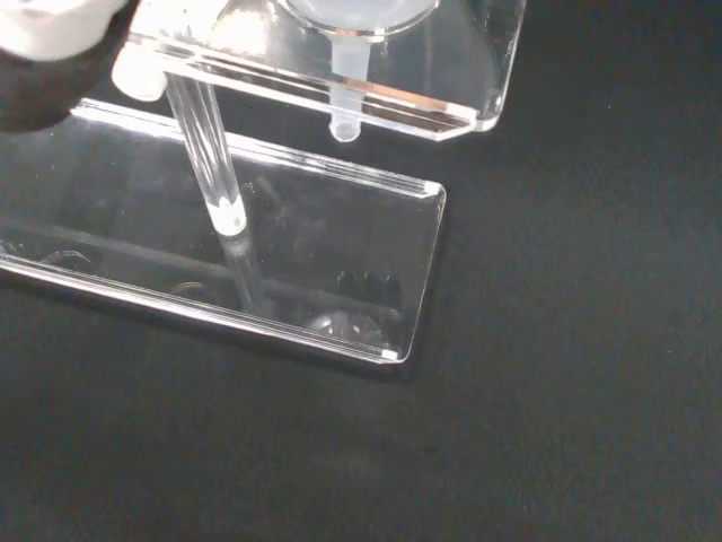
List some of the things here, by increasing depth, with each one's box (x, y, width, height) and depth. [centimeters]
- white plastic cap: [112, 42, 55, 60], 18.7 cm
- clear glass tube: [166, 75, 99, 240], 23.6 cm
- clear acrylic rack: [0, 0, 525, 366], 33.6 cm

